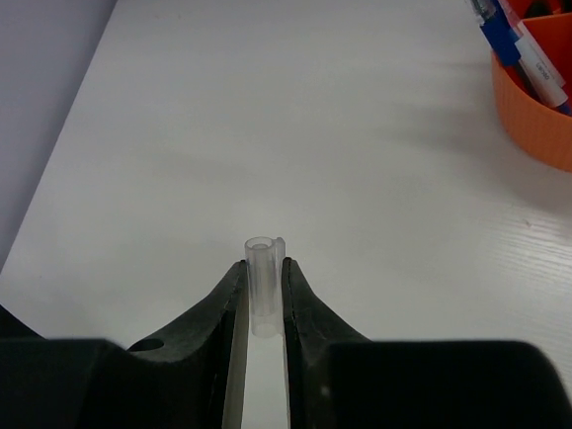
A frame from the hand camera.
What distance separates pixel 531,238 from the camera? From the lens, pixel 531,238 is about 28.3 centimeters away.
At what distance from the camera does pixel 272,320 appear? The depth of pixel 272,320 is 15.1 centimeters.
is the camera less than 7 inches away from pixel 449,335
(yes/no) No.
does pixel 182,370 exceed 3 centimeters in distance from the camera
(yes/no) Yes.
